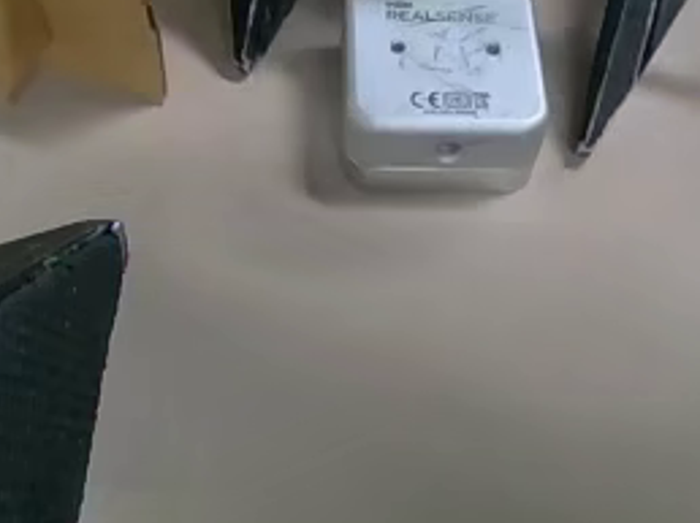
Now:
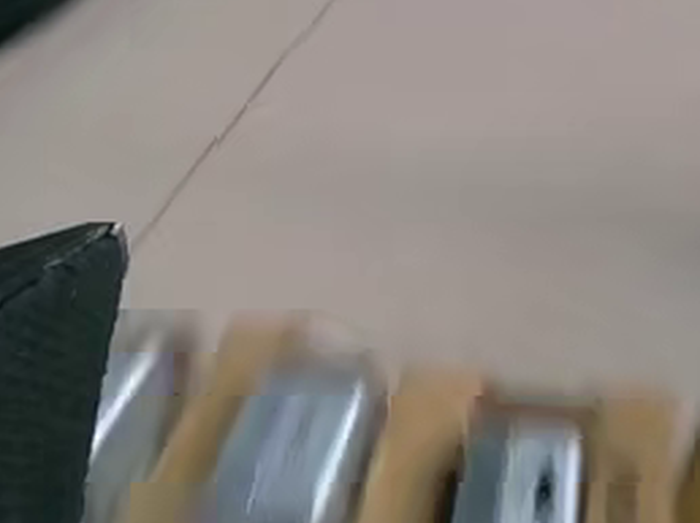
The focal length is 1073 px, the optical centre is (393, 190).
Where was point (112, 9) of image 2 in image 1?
out of view
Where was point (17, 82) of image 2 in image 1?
out of view
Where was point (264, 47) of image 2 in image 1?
out of view
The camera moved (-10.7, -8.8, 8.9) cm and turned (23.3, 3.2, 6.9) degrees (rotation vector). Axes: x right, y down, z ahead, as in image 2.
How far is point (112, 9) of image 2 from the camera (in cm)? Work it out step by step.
Match in image 1: out of view, so can't triangulate
Estimated depth ≈ 50.3 cm
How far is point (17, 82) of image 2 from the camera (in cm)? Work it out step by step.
Match in image 1: out of view, so can't triangulate
Estimated depth ≈ 43.6 cm
